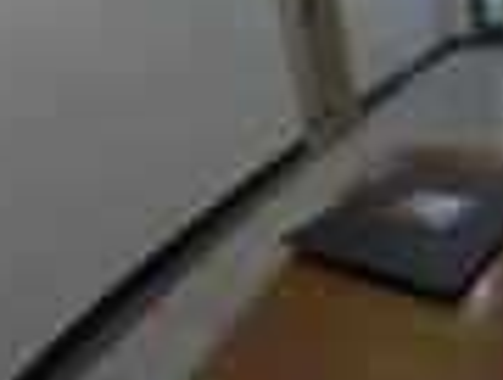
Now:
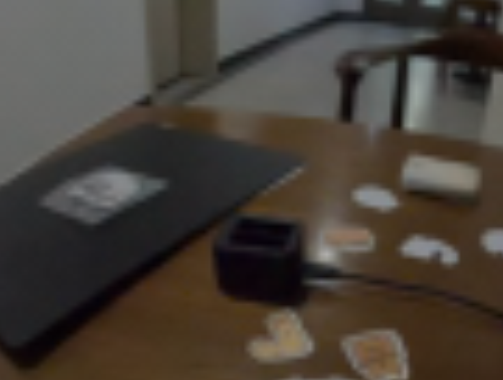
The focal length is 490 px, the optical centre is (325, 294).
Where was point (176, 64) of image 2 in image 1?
[319, 105]
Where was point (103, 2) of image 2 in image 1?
[250, 53]
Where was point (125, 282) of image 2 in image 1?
[486, 258]
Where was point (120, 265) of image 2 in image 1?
[482, 247]
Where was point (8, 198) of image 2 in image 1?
[352, 214]
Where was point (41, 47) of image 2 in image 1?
[204, 98]
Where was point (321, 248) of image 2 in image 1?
out of view
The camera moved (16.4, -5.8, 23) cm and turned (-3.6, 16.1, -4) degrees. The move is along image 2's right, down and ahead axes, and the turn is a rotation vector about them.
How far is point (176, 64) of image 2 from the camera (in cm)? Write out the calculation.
Match in image 1: (319, 105)
Lens distortion: too large to triangulate
Depth ~ 331.3 cm
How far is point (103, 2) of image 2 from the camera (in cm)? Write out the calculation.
Match in image 1: (250, 53)
Lens distortion: too large to triangulate
Depth ~ 207.0 cm
